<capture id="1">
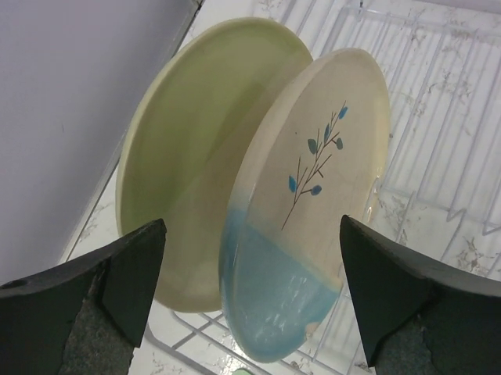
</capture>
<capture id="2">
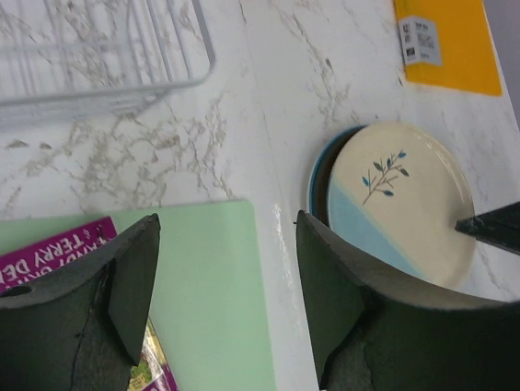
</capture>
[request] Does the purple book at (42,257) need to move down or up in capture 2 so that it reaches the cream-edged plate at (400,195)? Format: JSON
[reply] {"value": "up"}
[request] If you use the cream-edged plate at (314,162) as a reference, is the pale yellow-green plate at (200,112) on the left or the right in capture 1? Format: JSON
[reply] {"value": "left"}
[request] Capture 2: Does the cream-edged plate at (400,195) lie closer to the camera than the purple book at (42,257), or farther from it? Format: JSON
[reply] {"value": "farther"}
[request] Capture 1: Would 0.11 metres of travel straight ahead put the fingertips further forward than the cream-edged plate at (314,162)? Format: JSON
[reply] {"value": true}
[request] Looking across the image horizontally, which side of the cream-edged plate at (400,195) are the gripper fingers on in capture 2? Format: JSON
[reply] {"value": "left"}
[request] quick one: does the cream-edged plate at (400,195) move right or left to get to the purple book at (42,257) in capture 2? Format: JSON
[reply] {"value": "left"}
